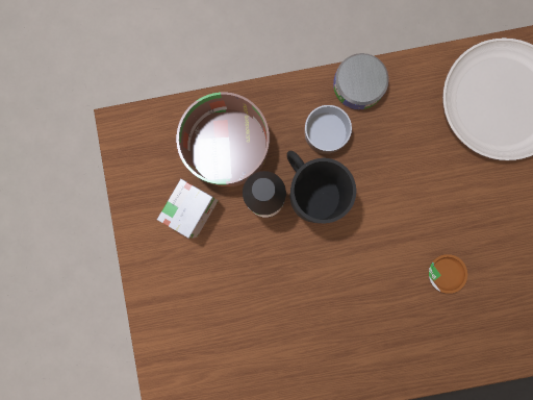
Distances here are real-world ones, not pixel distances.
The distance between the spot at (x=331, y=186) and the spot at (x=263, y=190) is 8 inches.
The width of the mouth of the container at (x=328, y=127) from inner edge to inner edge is 3 inches.
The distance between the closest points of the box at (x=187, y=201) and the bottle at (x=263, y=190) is 2 inches.
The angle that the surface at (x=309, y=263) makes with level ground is 0 deg.
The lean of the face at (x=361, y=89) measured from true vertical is 90 deg.
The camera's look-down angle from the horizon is 86 deg.
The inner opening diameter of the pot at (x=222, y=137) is 5 inches.
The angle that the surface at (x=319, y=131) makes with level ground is 0 deg.
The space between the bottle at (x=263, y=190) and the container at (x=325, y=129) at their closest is 3 inches.
